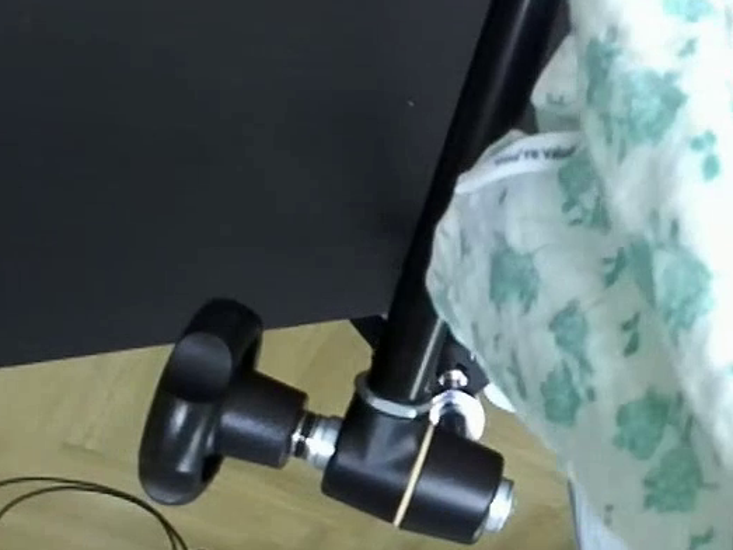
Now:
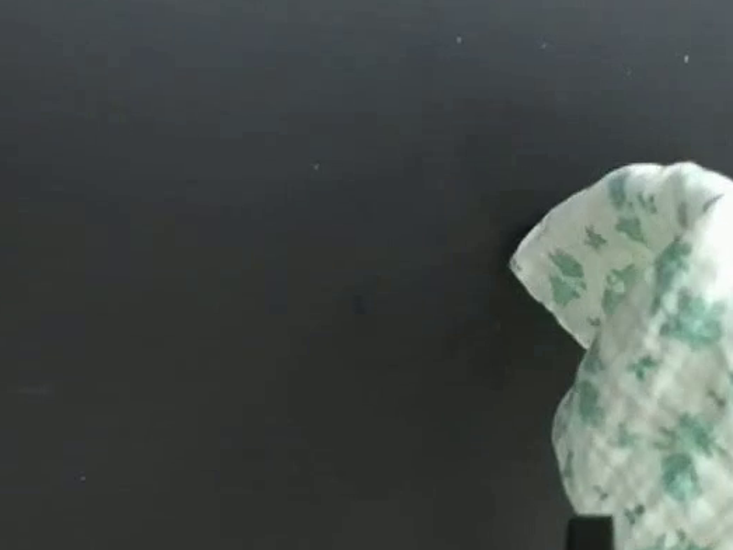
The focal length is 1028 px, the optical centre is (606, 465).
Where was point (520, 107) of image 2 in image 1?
out of view
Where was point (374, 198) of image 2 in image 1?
out of view
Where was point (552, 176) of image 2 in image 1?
out of view
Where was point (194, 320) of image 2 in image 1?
out of view
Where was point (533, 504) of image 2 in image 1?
out of view
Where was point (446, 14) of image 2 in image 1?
out of view
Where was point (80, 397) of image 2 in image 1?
out of view
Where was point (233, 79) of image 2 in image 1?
out of view
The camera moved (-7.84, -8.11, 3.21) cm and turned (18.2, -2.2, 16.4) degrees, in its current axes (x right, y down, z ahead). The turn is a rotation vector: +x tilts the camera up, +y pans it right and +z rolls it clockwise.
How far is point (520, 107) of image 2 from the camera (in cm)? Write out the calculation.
In image 1: out of view, so can't triangulate
Depth by eye ≈ 36.5 cm
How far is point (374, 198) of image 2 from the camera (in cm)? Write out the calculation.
In image 1: out of view, so can't triangulate
Depth by eye ≈ 36.8 cm
